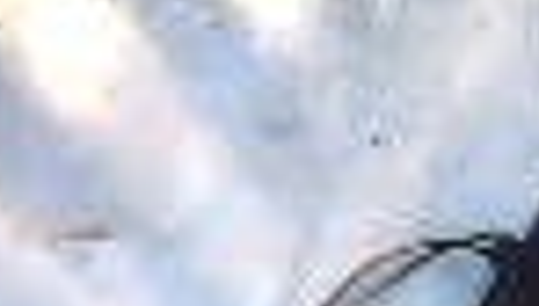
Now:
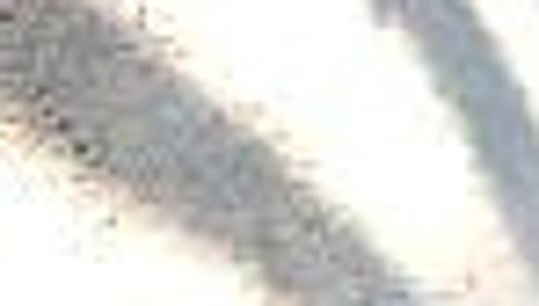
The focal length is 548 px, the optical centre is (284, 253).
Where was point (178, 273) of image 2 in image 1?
out of view
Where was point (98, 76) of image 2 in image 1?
out of view
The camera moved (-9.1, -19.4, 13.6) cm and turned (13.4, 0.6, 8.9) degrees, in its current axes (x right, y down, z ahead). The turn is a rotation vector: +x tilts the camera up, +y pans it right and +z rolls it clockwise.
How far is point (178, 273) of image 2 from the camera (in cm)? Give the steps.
Match in image 1: out of view, so can't triangulate
Estimated depth ≈ 14.1 cm
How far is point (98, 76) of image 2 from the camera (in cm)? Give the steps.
Match in image 1: out of view, so can't triangulate
Estimated depth ≈ 12.3 cm
